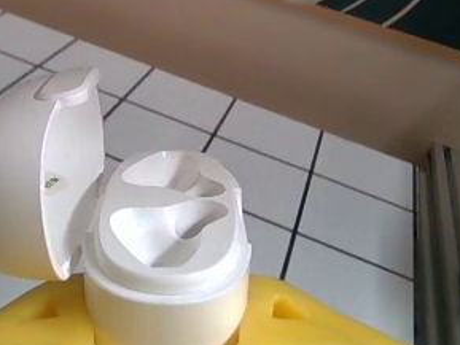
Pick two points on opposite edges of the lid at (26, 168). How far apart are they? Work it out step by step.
Real span: about 2.5 cm
Edge pixels: (26, 81), (26, 277)
Apparent span = 277 - 81 = 196 px
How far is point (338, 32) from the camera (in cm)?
70.7
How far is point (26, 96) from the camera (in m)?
0.081
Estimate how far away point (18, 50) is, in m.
0.695
